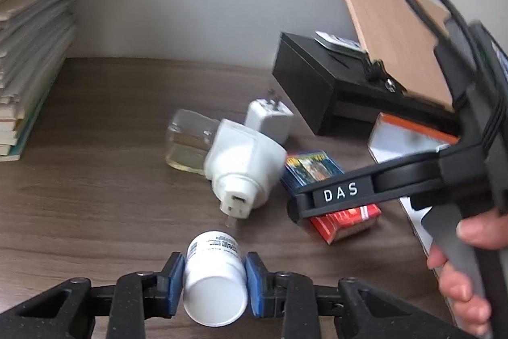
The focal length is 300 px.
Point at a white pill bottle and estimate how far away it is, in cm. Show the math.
Pixel: (213, 278)
Opposite edges: (184, 278), (246, 278)
Size in pixels = 246 - 184 = 62 px
Actual size: about 2.7 cm
Distance = focal length * actual size / size in pixels = 300 * 2.7 / 62 = 13.1 cm
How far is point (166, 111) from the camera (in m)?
0.33
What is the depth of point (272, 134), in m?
0.29
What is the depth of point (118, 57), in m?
0.43
